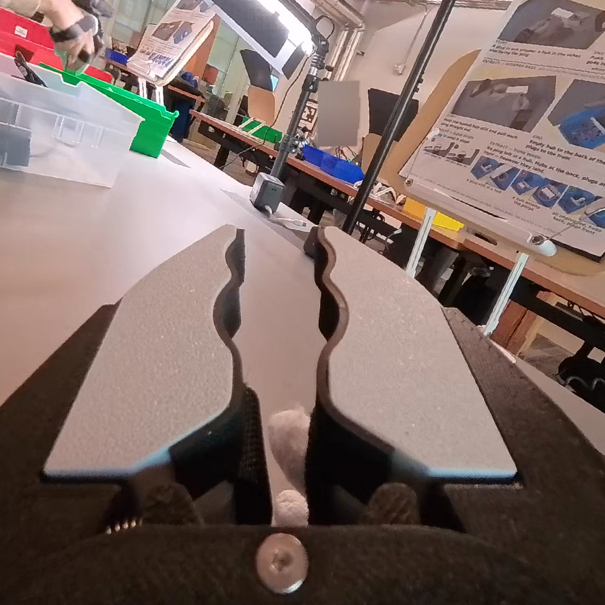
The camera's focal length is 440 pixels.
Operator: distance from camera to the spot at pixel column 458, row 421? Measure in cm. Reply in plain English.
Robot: It's 7.4 centimeters away.
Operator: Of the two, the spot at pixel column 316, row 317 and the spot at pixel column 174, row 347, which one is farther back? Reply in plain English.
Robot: The more distant is the spot at pixel column 316, row 317.
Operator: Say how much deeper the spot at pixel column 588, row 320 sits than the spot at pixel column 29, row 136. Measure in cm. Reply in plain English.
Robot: I'd say 129.2 centimeters.
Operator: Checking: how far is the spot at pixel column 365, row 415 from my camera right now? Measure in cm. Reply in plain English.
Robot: Roughly 7.4 centimeters.
